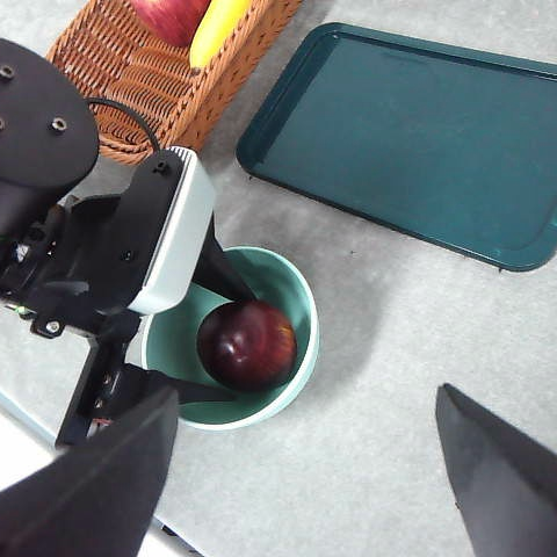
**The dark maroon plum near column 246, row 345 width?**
The dark maroon plum near column 246, row 345 is approximately 0.063 m in width.

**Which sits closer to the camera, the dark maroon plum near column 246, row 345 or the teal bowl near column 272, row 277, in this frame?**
Of the dark maroon plum near column 246, row 345 and the teal bowl near column 272, row 277, the shallower in depth is the dark maroon plum.

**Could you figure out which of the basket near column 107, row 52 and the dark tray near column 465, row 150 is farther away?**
Seen from the camera, of the basket near column 107, row 52 and the dark tray near column 465, row 150 the further one is the basket.

